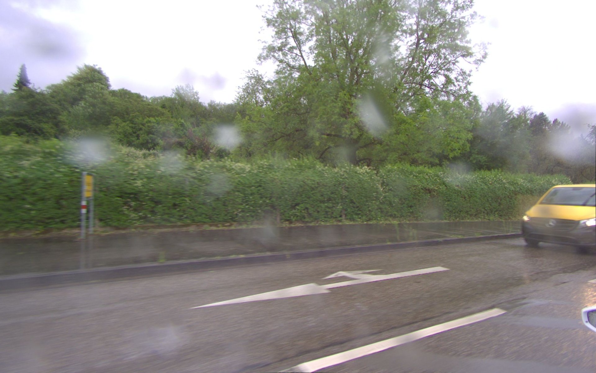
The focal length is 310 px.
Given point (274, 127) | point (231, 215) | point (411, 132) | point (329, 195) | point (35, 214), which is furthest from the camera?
point (274, 127)

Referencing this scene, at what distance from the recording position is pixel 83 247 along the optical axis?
29.6ft

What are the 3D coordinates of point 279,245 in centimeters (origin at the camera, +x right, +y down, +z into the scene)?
(-80, 203, 1151)

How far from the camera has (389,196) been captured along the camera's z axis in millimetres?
13774

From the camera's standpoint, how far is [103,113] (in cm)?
5154

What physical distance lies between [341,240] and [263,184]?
4.11 m

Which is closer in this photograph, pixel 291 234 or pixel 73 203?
pixel 73 203

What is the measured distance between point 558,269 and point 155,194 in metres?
12.3

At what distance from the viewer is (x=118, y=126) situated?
152 feet

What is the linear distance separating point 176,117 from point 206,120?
7728mm

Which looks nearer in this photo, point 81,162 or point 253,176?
point 81,162

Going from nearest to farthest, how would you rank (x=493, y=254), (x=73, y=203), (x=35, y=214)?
(x=493, y=254), (x=35, y=214), (x=73, y=203)

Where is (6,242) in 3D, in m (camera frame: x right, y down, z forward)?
(-7.92, 1.38, 8.26)

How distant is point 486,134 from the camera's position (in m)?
22.6

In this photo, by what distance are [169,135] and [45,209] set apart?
32.7m

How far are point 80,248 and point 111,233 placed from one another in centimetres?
88

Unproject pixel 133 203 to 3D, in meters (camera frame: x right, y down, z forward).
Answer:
(-5.28, 0.44, 9.66)

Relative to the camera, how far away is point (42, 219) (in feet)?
28.4

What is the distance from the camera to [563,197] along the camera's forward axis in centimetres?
888

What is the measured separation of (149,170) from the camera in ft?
32.6

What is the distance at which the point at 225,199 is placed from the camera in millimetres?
10820

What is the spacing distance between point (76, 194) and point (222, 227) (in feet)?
14.2

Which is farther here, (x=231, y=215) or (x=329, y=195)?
(x=329, y=195)
